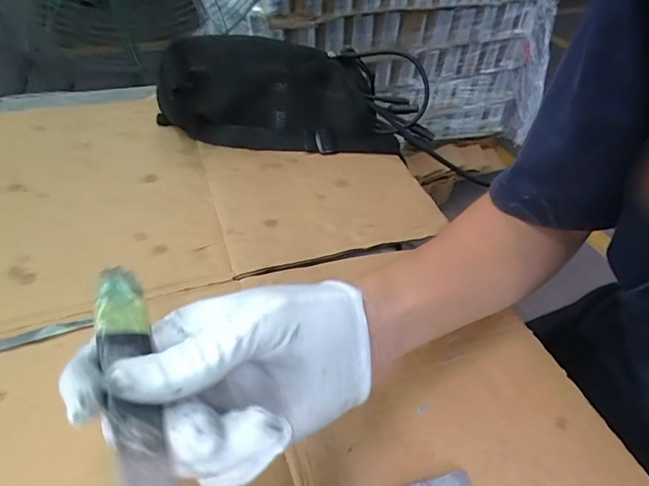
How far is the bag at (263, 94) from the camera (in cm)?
47.0
